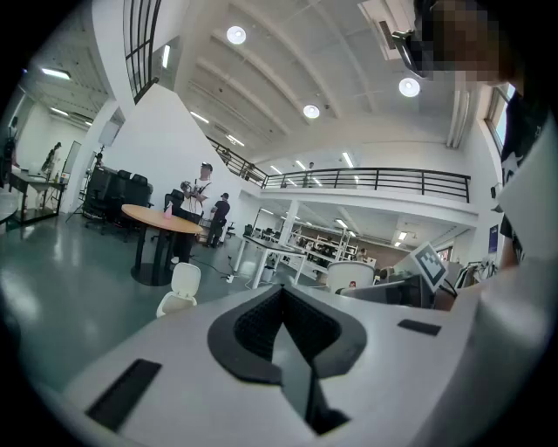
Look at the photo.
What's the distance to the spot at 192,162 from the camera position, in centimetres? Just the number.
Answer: 290.4
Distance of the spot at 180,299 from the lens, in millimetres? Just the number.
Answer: 675
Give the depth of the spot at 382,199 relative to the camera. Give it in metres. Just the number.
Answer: 2.625
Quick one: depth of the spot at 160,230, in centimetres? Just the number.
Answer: 106.5
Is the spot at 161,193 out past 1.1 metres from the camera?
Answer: yes
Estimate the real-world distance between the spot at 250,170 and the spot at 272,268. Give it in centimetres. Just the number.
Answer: 480.9
